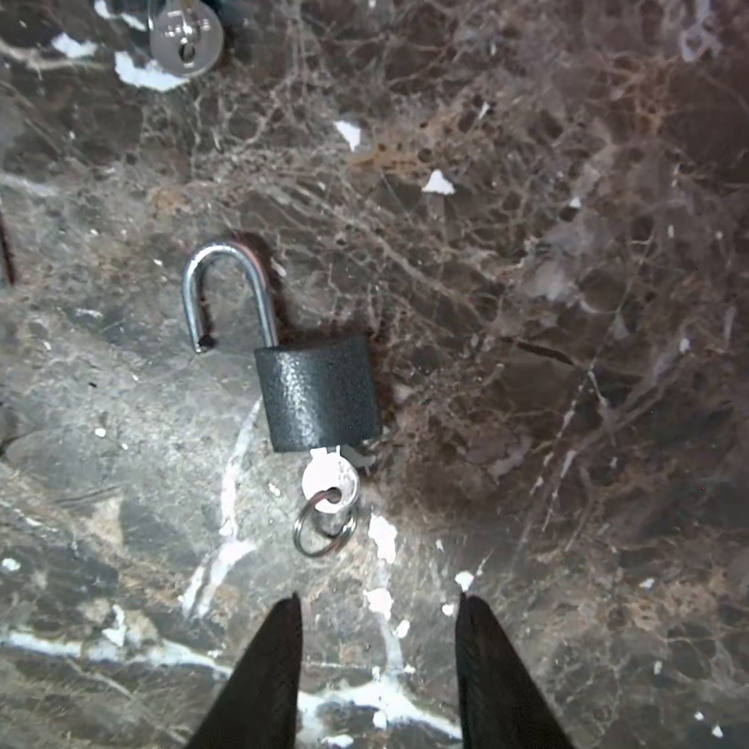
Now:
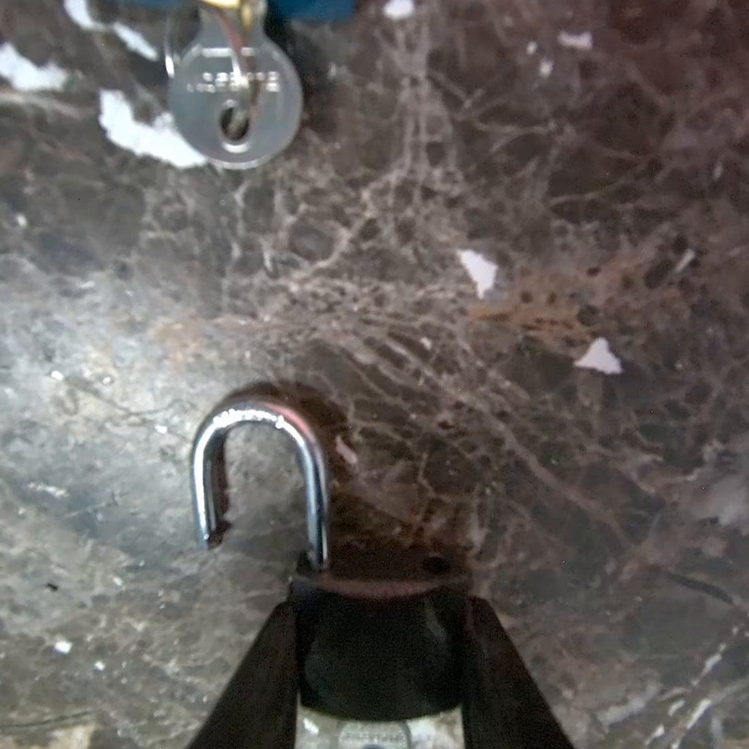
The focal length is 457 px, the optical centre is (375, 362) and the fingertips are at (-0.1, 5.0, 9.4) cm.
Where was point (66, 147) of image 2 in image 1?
[97, 87]
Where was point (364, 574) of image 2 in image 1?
[298, 347]
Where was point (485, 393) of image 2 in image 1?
[365, 216]
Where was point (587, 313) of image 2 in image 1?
[424, 153]
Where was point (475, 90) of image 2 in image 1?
[331, 22]
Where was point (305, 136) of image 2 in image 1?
[233, 62]
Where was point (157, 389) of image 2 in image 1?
[154, 235]
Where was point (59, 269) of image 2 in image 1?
[93, 162]
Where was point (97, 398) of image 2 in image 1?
[118, 245]
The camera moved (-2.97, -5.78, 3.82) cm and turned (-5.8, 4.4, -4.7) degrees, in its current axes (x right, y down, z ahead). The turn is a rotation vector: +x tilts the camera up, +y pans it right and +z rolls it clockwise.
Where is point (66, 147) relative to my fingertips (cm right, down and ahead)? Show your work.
In image 1: (97, 87)
Lens distortion: small, but non-square pixels can throw off triangulation
Depth: about 7.5 cm
Right of the camera: about -5.1 cm
Down from the camera: about -3.3 cm
Offset = (right, down, depth) - fingertips = (-5.1, -3.3, 7.5) - (-0.1, 5.0, 9.4) = (-5.0, -8.3, -1.9) cm
Between the fingers? no
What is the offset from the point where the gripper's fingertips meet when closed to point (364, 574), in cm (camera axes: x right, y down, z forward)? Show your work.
In image 1: (298, 347)
Lens distortion: small
Without the rotation = (298, 347) rotated by (5.8, -4.4, 4.7) degrees = (264, 292)
Shift in y = 292 - 574 = -282 px
Pixels from centre = 292 - 362 = -70 px
Depth = (focal length * move down - pixels from centre * move ahead) / shift = (457 * (-5.78) - (-70) * 3.82) / (-282) = (-2641.46 - (-267.4)) / (-282) = -2374.06 / (-282) = 8.4 cm
Right of the camera: about -0.2 cm
Down from the camera: about 3.6 cm
Offset = (right, down, depth) - fingertips = (-0.2, 3.6, 8.4) - (-0.1, 5.0, 9.4) = (-0.1, -1.4, -1.0) cm
Between the fingers? maybe
